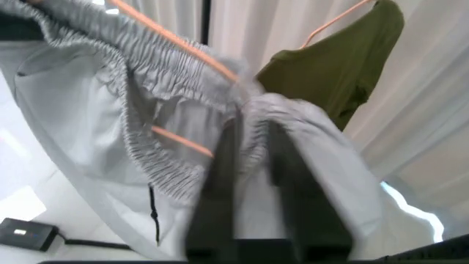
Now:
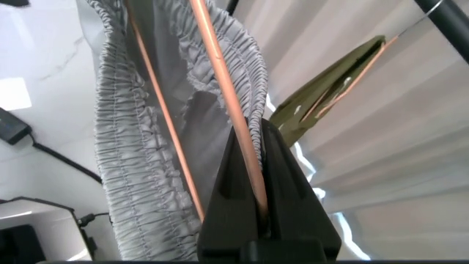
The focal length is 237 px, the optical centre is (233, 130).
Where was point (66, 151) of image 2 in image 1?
[98, 235]
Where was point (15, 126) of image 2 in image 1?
[41, 232]
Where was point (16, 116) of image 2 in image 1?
[38, 222]
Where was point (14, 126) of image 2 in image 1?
[40, 233]
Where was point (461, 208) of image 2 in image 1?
out of view
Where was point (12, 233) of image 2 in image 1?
out of view
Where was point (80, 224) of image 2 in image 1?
out of view
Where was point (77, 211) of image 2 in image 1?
out of view
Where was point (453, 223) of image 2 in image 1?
out of view
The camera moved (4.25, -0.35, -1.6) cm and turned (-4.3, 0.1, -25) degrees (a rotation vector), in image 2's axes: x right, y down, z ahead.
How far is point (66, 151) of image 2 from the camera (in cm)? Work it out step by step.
Same point in image 1: (98, 235)
Lens distortion: small
With the camera's turn undone = (98, 235) rotated by (4.3, -0.1, 25) degrees = (73, 150)
Shift in x = 73 - 66 = 7 px, too small to triangulate
Depth by eye ~ 105.2 cm
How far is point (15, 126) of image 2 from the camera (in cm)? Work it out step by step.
Same point in image 1: (41, 232)
Lens distortion: too large to triangulate
Depth by eye ~ 97.3 cm
